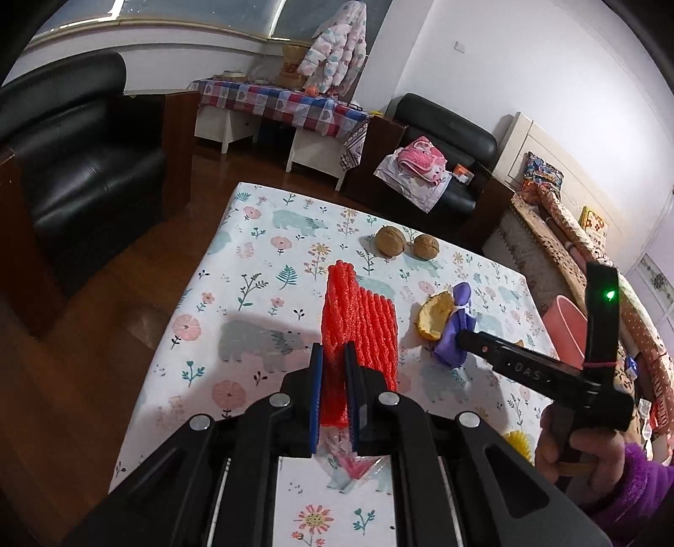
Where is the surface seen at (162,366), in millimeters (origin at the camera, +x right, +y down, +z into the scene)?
(-113, 53, 137)

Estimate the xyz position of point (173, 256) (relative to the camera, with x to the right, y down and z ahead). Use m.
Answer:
(-0.597, -0.106, 0.824)

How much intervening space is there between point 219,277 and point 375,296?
0.132 metres

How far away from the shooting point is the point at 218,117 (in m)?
1.386

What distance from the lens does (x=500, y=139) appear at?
1522 mm

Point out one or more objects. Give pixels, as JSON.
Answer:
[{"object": "clear plastic wrapper", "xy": [354, 467]}]

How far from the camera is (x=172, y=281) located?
75.2 centimetres

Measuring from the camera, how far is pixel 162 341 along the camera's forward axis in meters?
0.148

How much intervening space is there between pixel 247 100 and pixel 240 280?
1.616 metres

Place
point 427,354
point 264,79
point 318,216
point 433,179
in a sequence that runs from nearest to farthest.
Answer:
point 427,354, point 318,216, point 433,179, point 264,79

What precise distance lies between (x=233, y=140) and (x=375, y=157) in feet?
3.487

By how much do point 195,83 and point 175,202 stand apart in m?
1.133

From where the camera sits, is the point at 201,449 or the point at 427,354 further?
the point at 427,354

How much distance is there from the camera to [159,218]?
0.859 metres

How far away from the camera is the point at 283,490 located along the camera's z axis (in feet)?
0.377

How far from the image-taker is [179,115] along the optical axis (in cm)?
64.5

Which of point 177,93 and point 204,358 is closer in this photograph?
point 204,358

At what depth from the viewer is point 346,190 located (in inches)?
58.98
